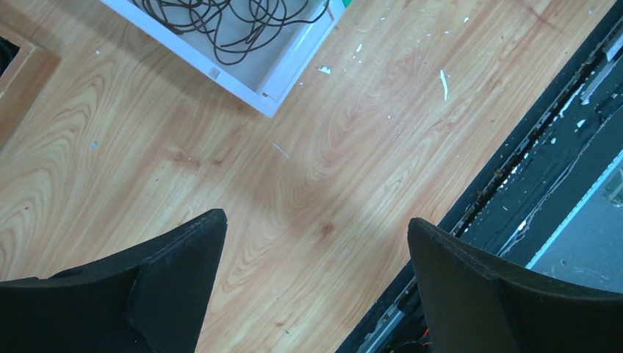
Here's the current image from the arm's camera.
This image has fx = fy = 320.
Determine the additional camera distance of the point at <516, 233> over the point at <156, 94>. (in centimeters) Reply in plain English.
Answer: Estimated 12.4 centimetres.
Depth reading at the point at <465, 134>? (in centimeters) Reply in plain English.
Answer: 37.4 centimetres, roughly.
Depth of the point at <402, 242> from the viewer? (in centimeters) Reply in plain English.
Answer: About 39.1 centimetres from the camera.
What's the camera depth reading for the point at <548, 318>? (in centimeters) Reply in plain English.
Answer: Around 5.8 centimetres.
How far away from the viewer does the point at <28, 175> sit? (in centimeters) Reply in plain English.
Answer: About 28.9 centimetres.
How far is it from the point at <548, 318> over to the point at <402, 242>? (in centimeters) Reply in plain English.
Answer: My estimate is 34.3 centimetres.
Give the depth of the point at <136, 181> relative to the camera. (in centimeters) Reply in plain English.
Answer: Maybe 31.0 centimetres.
